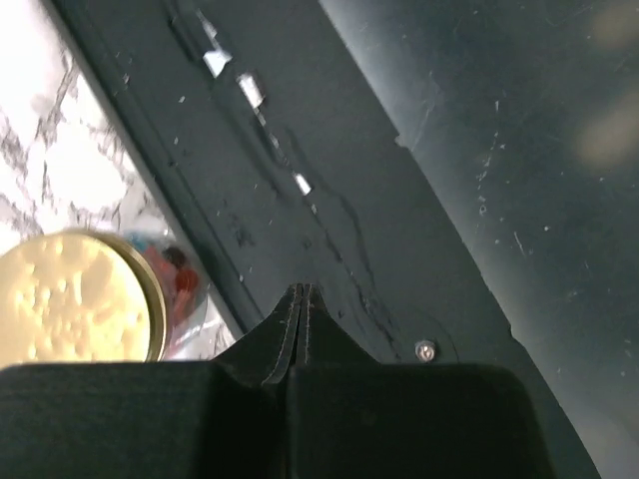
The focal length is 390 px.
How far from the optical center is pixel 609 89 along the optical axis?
0.208 metres

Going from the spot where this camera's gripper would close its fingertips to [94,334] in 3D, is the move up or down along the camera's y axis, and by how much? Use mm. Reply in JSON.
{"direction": "down", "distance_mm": 20}

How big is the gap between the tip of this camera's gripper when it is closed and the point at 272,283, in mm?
84

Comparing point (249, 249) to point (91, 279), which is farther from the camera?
point (249, 249)

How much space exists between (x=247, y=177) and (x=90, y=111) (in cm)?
10.5

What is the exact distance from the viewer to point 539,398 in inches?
8.55

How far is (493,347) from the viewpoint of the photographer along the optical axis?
0.716 ft

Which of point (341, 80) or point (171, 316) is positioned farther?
point (341, 80)

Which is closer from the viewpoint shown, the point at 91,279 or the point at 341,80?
the point at 91,279

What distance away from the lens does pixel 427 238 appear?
0.219 m

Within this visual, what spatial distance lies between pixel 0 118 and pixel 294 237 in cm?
19.6

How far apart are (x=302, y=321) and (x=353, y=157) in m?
0.138

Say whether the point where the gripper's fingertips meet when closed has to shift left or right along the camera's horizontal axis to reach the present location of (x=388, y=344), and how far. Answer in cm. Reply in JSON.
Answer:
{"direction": "right", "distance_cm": 4.4}

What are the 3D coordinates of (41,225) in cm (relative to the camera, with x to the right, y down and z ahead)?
(-17.3, -1.2, 23.9)

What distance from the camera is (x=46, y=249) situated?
0.167m

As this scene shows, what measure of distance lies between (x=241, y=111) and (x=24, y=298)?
143mm

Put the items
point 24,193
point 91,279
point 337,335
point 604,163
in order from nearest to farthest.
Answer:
point 337,335 < point 91,279 < point 604,163 < point 24,193

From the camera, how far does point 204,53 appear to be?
8.93 inches

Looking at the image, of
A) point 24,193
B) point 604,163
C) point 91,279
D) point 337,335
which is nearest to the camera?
point 337,335

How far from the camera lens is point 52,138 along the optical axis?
0.775 ft

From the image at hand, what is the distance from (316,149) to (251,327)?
0.365 feet

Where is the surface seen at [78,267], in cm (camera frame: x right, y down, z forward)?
(-10.5, 1.0, 16.6)

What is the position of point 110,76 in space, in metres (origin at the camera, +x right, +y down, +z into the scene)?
(-0.128, -0.101, 0.233)

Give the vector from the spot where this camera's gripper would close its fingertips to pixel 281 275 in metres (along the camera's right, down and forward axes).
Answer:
(-0.018, 0.000, 0.080)

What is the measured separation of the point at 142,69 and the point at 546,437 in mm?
317

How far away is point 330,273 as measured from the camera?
0.225m

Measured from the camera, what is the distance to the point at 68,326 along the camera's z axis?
0.550 ft
